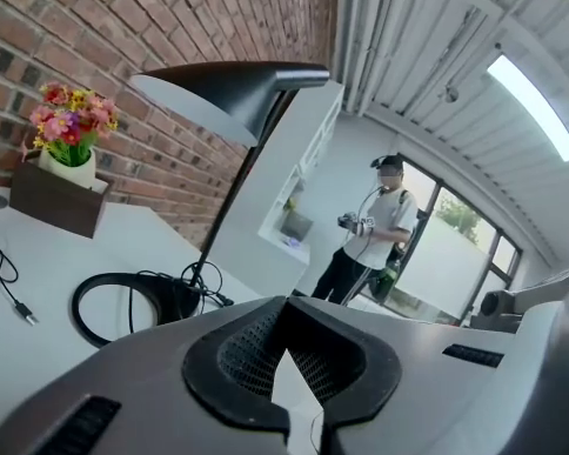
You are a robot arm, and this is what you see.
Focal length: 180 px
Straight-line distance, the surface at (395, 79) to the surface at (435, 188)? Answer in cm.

~171 centimetres

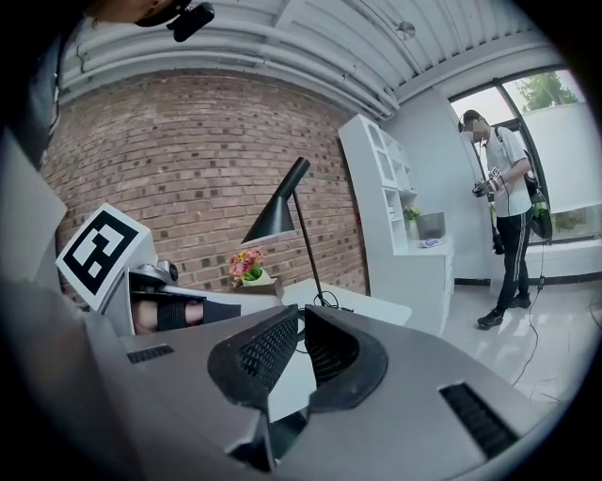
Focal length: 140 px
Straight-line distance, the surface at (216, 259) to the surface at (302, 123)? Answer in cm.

~118 centimetres

